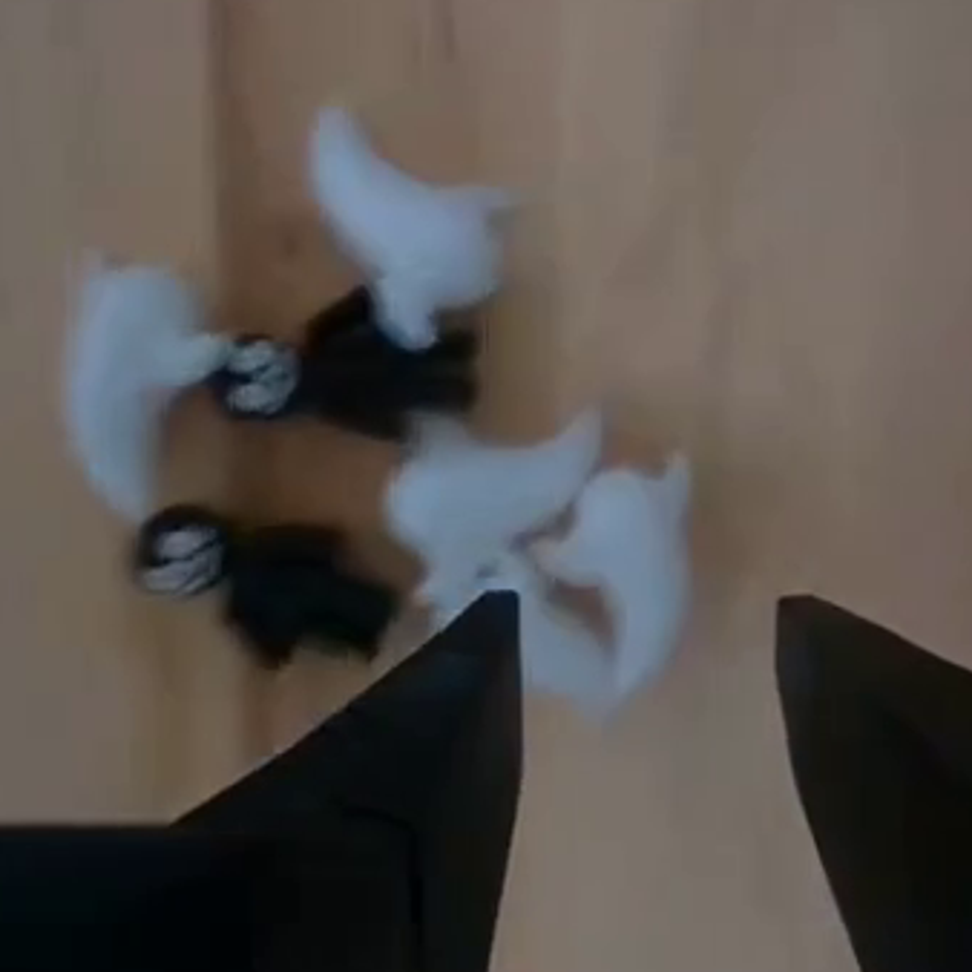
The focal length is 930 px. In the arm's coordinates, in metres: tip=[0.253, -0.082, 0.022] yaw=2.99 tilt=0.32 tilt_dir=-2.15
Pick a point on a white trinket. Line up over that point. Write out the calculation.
White trinket: pixel (622, 559)
Going straight down, the gripper lands at: (631, 604)
Error right in the picture: about -0.001 m
Error up in the picture: about 0.007 m
Picture right, in the arm's axes = (cos(yaw), sin(yaw)) = (cos(2.99), sin(2.99)) = (-0.989, 0.151)
Picture up, in the arm's axes = (-sin(yaw), cos(yaw)) = (-0.151, -0.989)
Move = error right * picture right + error up * picture up = -0.001 * (-0.989, 0.151) + 0.007 * (-0.151, -0.989) = (0.000, -0.007) m
Goal = tip + move = (0.253, -0.082) + (0.000, -0.007) = (0.253, -0.089) m
Distance to move = sqrt(0.000^2 + (-0.007)^2) = 0.007 m
Lined up to begin with (within 0.02 m)? 0.007 < 0.02, so yes
